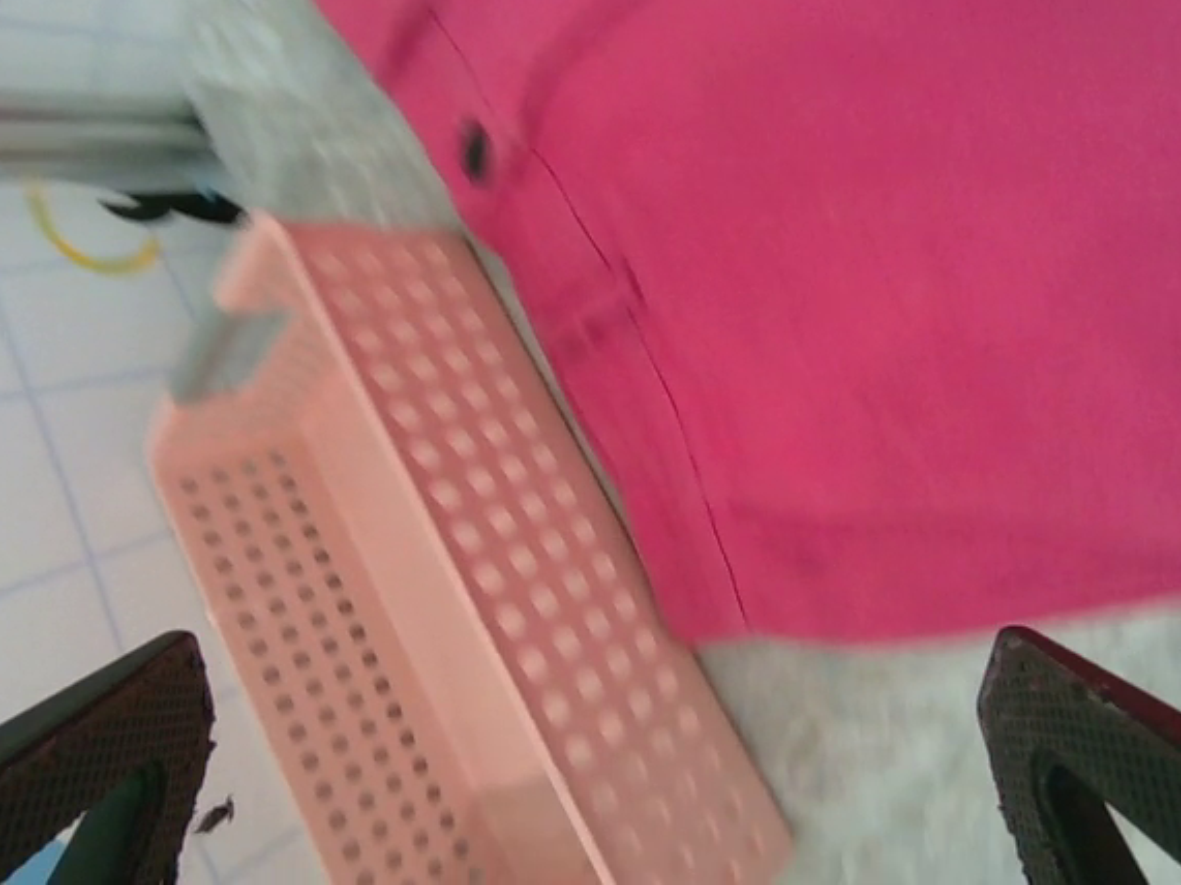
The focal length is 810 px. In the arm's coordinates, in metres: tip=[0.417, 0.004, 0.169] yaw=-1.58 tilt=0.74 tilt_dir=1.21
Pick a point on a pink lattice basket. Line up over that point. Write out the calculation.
Pink lattice basket: pixel (400, 575)
Going straight down, the gripper lands at: (983, 416)
Error right in the picture ~ -0.274 m
Error up in the picture ~ -0.132 m
Picture right, in the arm's axes = (cos(yaw), sin(yaw)) = (cos(-1.58), sin(-1.58)) = (-0.009, -1.000)
Picture up, in the arm's axes = (-sin(yaw), cos(yaw)) = (1.000, -0.009)
Move = error right * picture right + error up * picture up = -0.274 * (-0.009, -1.000) + (-0.132) * (1.000, -0.009) = (-0.130, 0.275) m
Goal = tip + move = (0.417, 0.004) + (-0.130, 0.275) = (0.287, 0.279) m
Distance to move = sqrt((-0.130)**2 + 0.275**2) = 0.304 m
Lined up before the move (within 0.02 m)? 0.304 >= 0.02, so no
